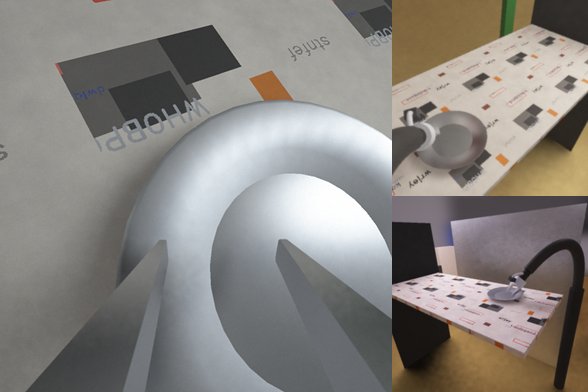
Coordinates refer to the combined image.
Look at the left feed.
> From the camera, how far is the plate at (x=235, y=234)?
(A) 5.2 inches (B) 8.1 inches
A
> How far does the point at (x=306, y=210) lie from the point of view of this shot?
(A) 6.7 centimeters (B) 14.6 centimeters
B
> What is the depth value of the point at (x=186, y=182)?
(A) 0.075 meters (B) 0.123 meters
B
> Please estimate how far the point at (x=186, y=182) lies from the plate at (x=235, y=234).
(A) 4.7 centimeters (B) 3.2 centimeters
A
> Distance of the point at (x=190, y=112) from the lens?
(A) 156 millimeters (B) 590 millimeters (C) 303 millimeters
A
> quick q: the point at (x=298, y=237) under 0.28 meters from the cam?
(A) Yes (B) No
A
